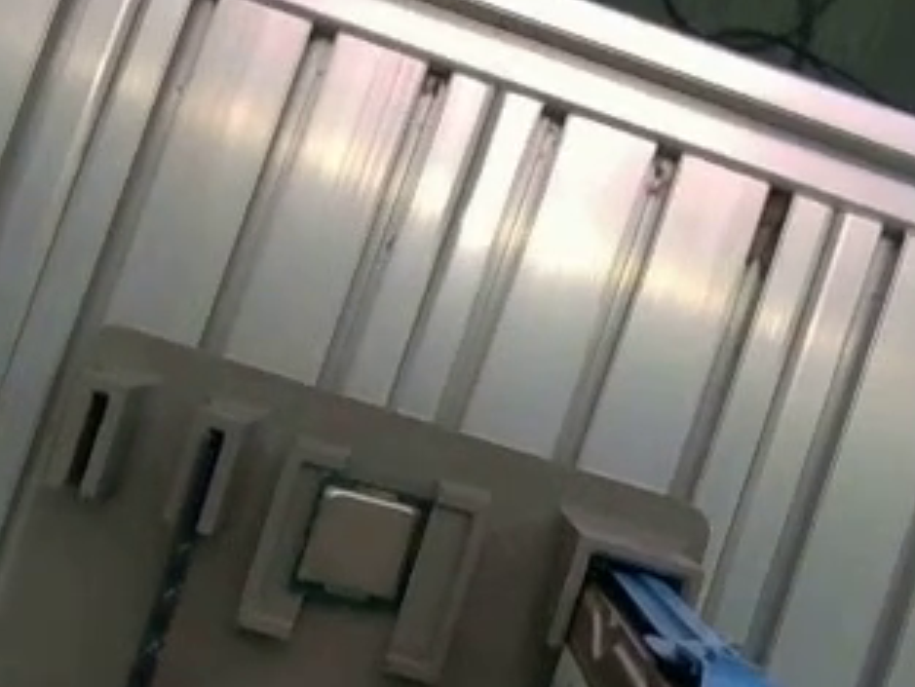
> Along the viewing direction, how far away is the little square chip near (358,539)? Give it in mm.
357 mm
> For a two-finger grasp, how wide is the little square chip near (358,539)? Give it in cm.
3.1 cm
